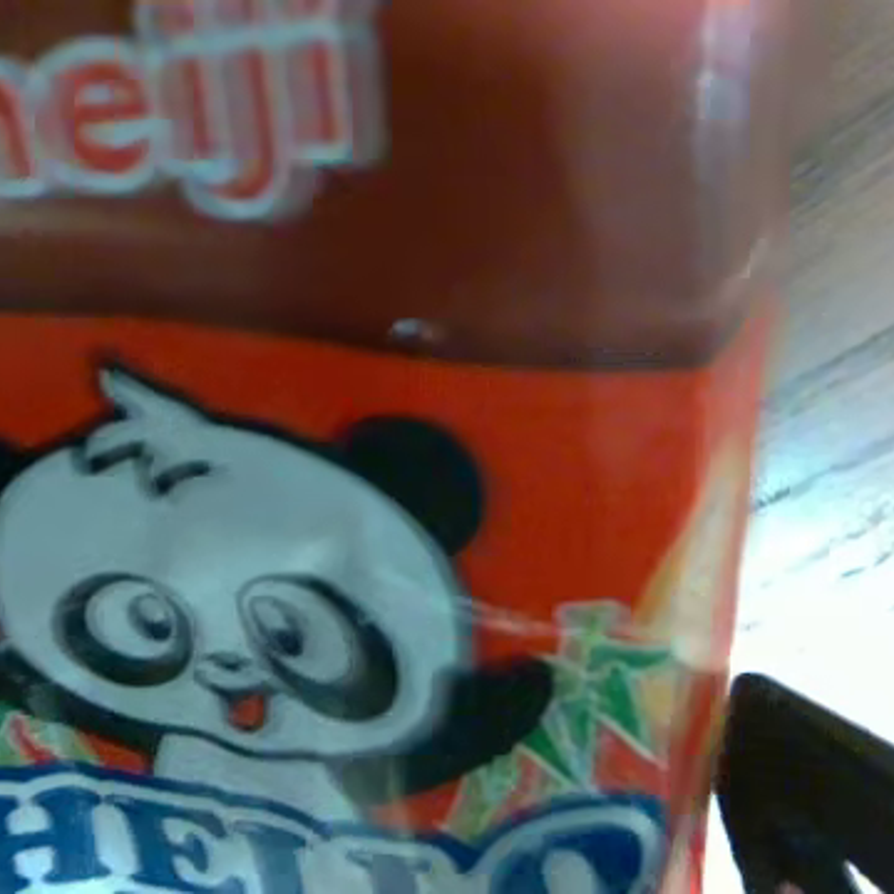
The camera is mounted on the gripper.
hand move to the panda snack box @ (306, 500) = 0.2cm left / 5.1cm up / 3.5cm back
